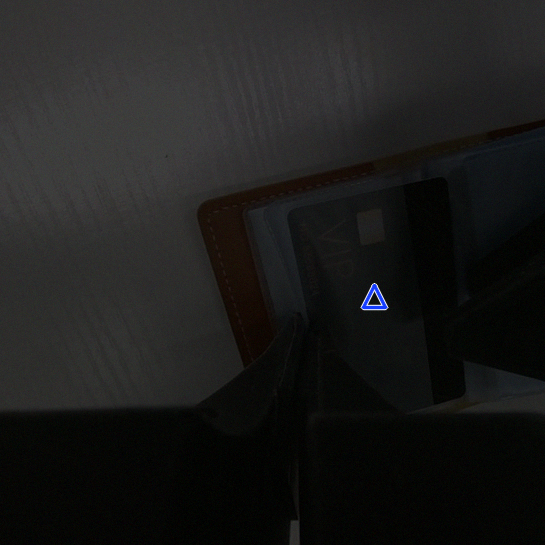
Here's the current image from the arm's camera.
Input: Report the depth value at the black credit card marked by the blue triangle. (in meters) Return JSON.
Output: {"estimate_m": 0.152}
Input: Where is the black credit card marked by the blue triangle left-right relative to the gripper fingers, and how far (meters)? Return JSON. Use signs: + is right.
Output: {"right_m": 0.021}
